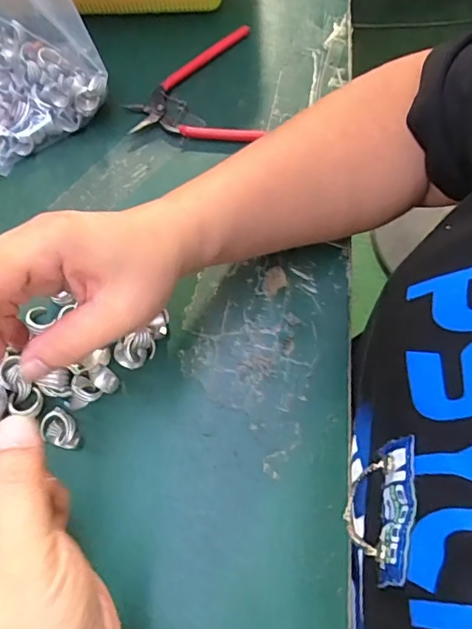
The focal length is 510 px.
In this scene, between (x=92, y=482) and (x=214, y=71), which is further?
(x=214, y=71)

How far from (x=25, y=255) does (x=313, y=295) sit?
7.35 inches

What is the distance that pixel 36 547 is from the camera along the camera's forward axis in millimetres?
183

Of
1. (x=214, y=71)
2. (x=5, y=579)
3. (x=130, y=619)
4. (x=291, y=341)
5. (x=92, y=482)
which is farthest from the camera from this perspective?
(x=214, y=71)

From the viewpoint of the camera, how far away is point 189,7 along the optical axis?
428mm

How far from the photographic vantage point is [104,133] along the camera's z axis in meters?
0.387

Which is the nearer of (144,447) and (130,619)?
(130,619)

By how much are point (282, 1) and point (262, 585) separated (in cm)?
46.5

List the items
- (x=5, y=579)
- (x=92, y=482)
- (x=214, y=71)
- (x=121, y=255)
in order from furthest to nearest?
(x=214, y=71)
(x=92, y=482)
(x=121, y=255)
(x=5, y=579)

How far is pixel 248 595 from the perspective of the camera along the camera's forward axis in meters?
0.265

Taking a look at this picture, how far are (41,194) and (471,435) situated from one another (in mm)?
314

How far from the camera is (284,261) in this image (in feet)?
1.112

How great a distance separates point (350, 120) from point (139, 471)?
0.238m

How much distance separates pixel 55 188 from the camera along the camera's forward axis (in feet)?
1.195

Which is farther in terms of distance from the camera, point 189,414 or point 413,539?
point 189,414

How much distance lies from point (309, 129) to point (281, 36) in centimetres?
19.0

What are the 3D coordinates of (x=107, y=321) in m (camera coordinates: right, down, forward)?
(-0.058, 0.003, 0.224)

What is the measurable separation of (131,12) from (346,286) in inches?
12.73

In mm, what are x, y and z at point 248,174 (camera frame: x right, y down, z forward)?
(7, -79, 276)

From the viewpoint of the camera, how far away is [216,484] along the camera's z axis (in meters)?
0.286

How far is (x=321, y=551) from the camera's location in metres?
0.273

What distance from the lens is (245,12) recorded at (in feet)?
1.483

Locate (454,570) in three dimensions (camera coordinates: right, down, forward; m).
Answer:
(0.066, 0.077, 0.172)
